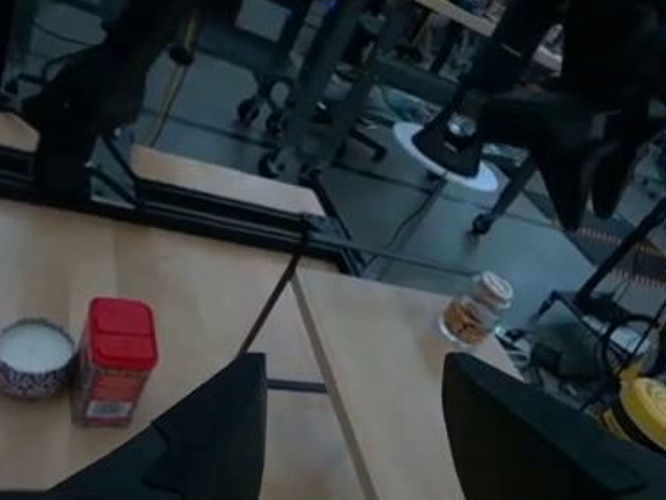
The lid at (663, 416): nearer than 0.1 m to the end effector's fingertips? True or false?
false
